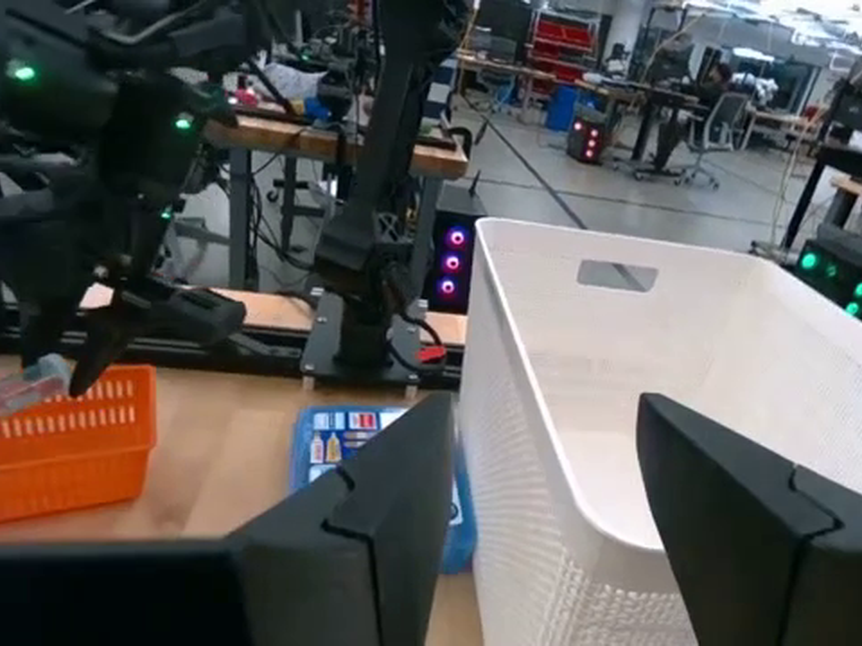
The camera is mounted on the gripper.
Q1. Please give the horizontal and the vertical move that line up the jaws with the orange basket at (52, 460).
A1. 31cm left and 16cm down.

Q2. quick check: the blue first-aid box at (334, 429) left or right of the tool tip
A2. Left!

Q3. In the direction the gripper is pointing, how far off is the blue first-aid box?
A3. That'd be 32cm.

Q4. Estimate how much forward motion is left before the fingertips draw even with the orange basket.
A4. Looks like 23cm.

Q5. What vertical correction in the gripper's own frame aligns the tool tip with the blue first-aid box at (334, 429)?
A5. The gripper should go 19cm down.

